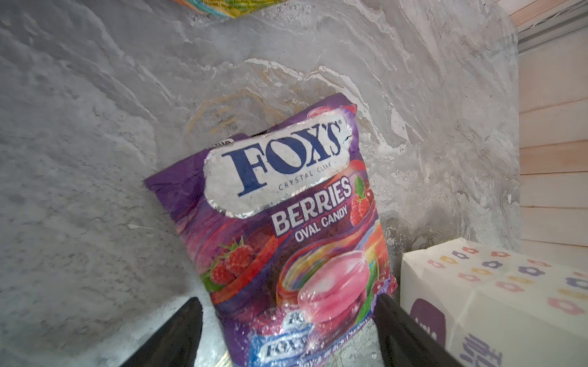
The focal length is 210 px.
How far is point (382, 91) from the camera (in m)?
0.184
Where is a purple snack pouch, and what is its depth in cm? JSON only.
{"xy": [268, 203], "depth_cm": 9.3}
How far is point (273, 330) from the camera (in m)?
0.093
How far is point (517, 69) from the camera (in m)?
0.389
